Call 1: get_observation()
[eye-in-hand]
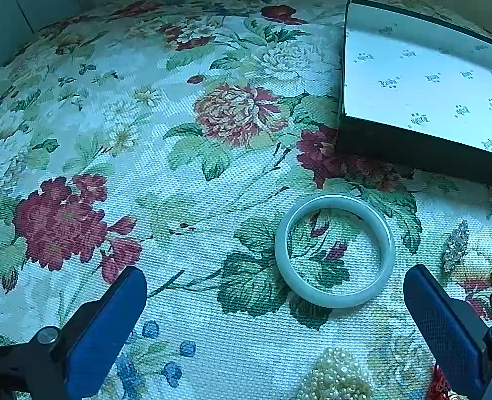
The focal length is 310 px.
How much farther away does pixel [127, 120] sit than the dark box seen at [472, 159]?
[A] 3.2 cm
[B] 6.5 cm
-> B
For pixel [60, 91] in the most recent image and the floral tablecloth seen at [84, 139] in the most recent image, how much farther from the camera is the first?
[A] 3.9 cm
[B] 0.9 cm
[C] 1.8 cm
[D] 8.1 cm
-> A
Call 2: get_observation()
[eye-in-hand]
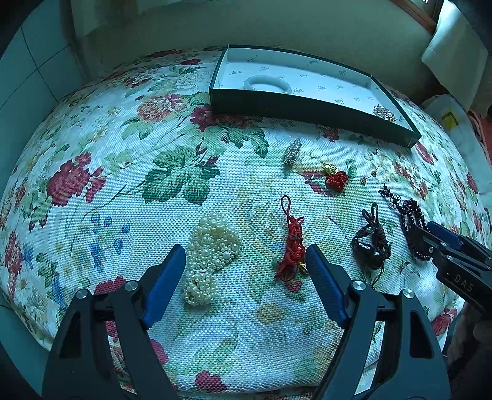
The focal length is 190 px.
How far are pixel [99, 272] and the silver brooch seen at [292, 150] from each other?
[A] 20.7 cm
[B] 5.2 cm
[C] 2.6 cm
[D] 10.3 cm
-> A
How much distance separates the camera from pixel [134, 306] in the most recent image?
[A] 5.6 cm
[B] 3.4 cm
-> A
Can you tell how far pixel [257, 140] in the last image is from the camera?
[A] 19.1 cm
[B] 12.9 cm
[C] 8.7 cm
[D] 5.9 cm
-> A
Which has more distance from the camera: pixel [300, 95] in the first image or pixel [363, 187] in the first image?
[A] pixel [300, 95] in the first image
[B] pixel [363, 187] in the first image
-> A
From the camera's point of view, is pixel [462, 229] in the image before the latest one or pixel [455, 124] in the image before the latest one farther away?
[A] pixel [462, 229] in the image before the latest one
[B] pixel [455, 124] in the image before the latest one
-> B
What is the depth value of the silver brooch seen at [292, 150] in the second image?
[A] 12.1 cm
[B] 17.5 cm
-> B
